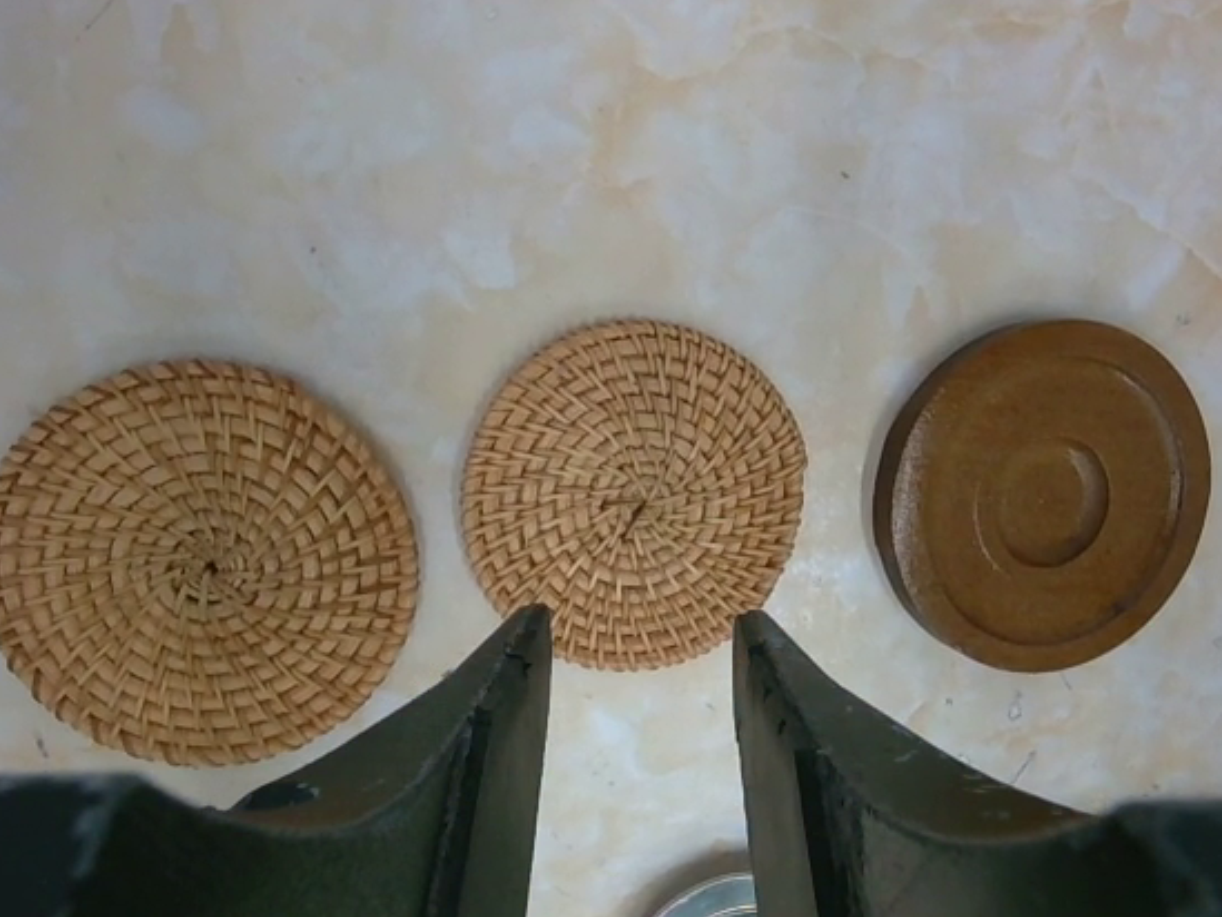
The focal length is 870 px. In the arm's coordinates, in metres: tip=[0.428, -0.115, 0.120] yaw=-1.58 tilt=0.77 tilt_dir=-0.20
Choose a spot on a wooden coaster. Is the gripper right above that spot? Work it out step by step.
Wooden coaster: pixel (1042, 477)
Spot straight below the gripper: (584, 551)
Error right in the picture ≈ 0.143 m
Error up in the picture ≈ 0.018 m
Picture right, in the arm's axes = (cos(yaw), sin(yaw)) = (cos(-1.58), sin(-1.58)) = (-0.009, -1.000)
Picture up, in the arm's axes = (-sin(yaw), cos(yaw)) = (1.000, -0.009)
Move = error right × picture right + error up × picture up = 0.143 × (-0.009, -1.000) + 0.018 × (1.000, -0.009) = (0.017, -0.143) m
New position = tip + move = (0.428, -0.115) + (0.017, -0.143) = (0.445, -0.258) m
Length of the move = √(0.017² + (-0.143)²) = 0.144 m
Lined up (within 0.02 m)? 0.144 ≥ 0.02, so no
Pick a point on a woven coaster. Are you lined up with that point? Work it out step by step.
Woven coaster: pixel (196, 553)
Spot straight below the gripper: (584, 551)
Error right in the picture ≈ -0.101 m
Error up in the picture ≈ 0.003 m
Picture right, in the arm's axes = (cos(yaw), sin(yaw)) = (cos(-1.58), sin(-1.58)) = (-0.009, -1.000)
Picture up, in the arm's axes = (-sin(yaw), cos(yaw)) = (1.000, -0.009)
Move = error right × picture right + error up × picture up = -0.101 × (-0.009, -1.000) + 0.003 × (1.000, -0.009) = (0.004, 0.101) m
New position = tip + move = (0.428, -0.115) + (0.004, 0.101) = (0.432, -0.014) m
Length of the move = √(0.004² + 0.101²) = 0.101 m
Lined up (within 0.02 m)? 0.101 ≥ 0.02, so no
